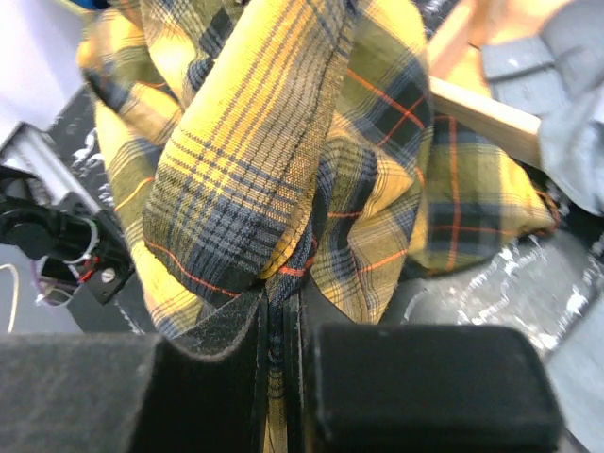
Judging by eye, the spot at [475, 58] is 400mm from the camera.
The spot at [505, 355] has a depth from the camera of 33mm.
The spot at [575, 307] is at a depth of 308mm.
Of the two, the spot at [491, 133] and the spot at [122, 416], the one nearest the camera is the spot at [122, 416].
In camera coordinates, the spot at [294, 104] has a depth of 113mm.
